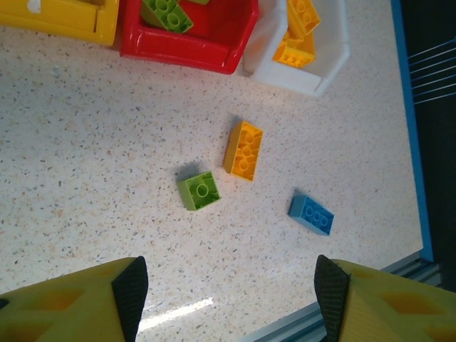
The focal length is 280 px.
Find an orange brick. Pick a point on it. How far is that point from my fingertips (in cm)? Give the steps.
Where the fingertips would meet: pixel (231, 272), depth ≈ 9.3 cm
Orange brick: pixel (244, 149), depth ≈ 31.7 cm
Forward = object depth − fingertip depth = 31.7 − 9.3 = 22.4 cm
Right of the fingertips ≈ 1.7 cm
Down from the fingertips ≈ -5.8 cm
Distance = √(forward² + right² + down²) = √(22.4² + 1.7² + (-5.8)²) = 23.2 cm
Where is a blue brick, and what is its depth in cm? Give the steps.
Position in the image: (311, 214)
Edges: (290, 200), (331, 228)
Apparent size = √((331 − 290)² + (228 − 200)²) = 50 px
True size ≈ 7.0 cm
Depth = focal length × true size / apparent size = 280 × 7.0 / 50 = 39.2 cm
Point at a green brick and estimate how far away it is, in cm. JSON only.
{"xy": [199, 190], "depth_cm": 28.2}
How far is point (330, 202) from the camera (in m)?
0.421
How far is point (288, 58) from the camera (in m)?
0.368
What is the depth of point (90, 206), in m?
0.238
